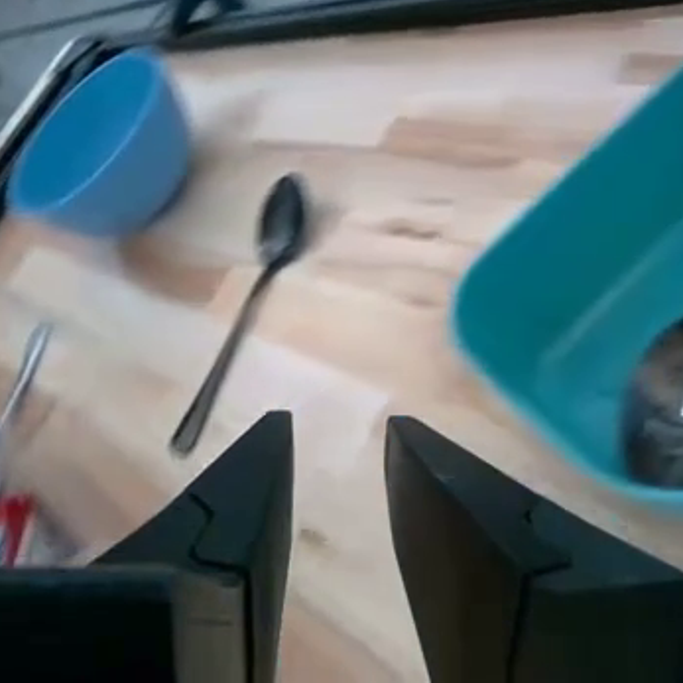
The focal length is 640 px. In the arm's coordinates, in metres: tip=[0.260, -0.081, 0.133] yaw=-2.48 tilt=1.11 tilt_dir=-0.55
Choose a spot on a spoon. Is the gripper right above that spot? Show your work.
Spoon: at (284, 217)
Where the gripper would land: (571, 612)
Gap right in the picture ≈ -0.098 m
Gap up in the picture ≈ 0.221 m
Picture right, in the arm's axes = (cos(yaw), sin(yaw)) = (cos(-2.48), sin(-2.48)) = (-0.789, -0.614)
Picture up, in the arm's axes = (-sin(yaw), cos(yaw)) = (0.614, -0.789)
Move = gap right × picture right + gap up × picture up = -0.098 × (-0.789, -0.614) + 0.221 × (0.614, -0.789) = (0.213, -0.114) m
Target = tip + move = (0.260, -0.081) + (0.213, -0.114) = (0.473, -0.195) m
Distance to move = √(0.213² + (-0.114)²) = 0.242 m
Lined up (within 0.02 m)? 0.242 ≥ 0.02, so no
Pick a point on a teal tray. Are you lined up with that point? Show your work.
Teal tray: at (607, 262)
Where the gripper would land: (571, 612)
Gap right in the picture ≈ 0.047 m
Gap up in the picture ≈ 0.116 m
Picture right, in the arm's axes = (cos(yaw), sin(yaw)) = (cos(-2.48), sin(-2.48)) = (-0.789, -0.614)
Picture up, in the arm's axes = (-sin(yaw), cos(yaw)) = (0.614, -0.789)
Move = gap right × picture right + gap up × picture up = 0.047 × (-0.789, -0.614) + 0.116 × (0.614, -0.789) = (0.034, -0.120) m
Target = tip + move = (0.260, -0.081) + (0.034, -0.120) = (0.294, -0.201) m
Distance to move = √(0.034² + (-0.120)²) = 0.125 m
Lined up (within 0.02 m)? 0.125 ≥ 0.02, so no
